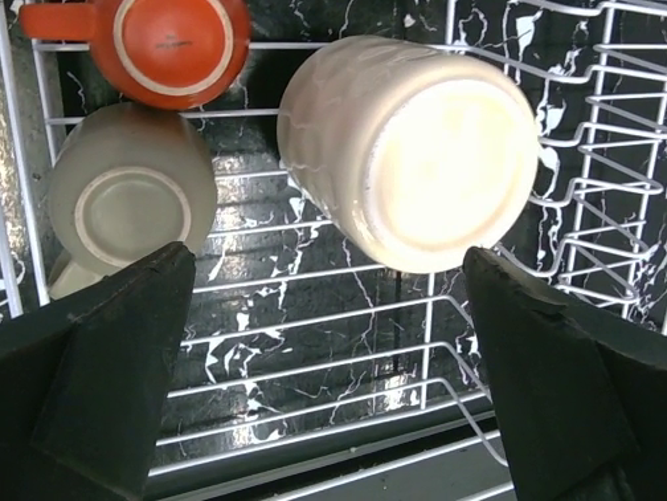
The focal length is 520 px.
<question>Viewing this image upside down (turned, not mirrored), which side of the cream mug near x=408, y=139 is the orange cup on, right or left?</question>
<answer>right</answer>
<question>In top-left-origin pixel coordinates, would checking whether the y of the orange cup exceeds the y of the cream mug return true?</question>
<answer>no</answer>
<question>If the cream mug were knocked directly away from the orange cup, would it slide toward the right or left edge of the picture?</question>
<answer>right</answer>
